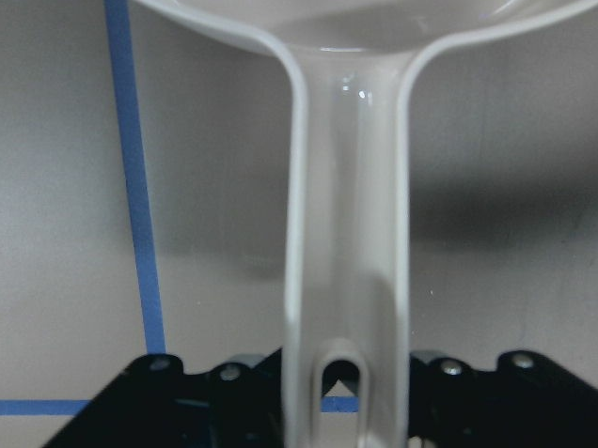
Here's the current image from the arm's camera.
(1) how far is it pixel (427, 305) to pixel (149, 88)
Use millimetres.
Solution: around 165mm
(2) Which one is farther, camera-wise: pixel (347, 341) or pixel (199, 312)?
Solution: pixel (199, 312)
(3) What's the distance from my viewpoint to pixel (207, 200) in millimetres?
Solution: around 205mm
(4) Is the distance from the camera to pixel (427, 305) smaller than the distance from the camera to pixel (222, 16)? (Y/N)
Solution: N
(5) Pixel (199, 312) to pixel (308, 421), how far in millimetres?
Solution: around 104mm
